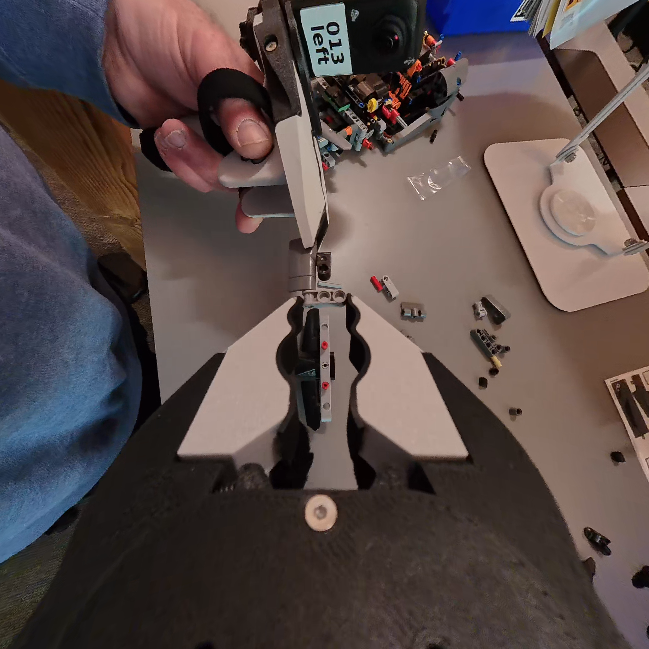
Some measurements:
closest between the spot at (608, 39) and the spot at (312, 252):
spot at (312, 252)
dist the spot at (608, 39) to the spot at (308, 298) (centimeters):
75.7
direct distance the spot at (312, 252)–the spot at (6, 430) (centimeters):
20.4
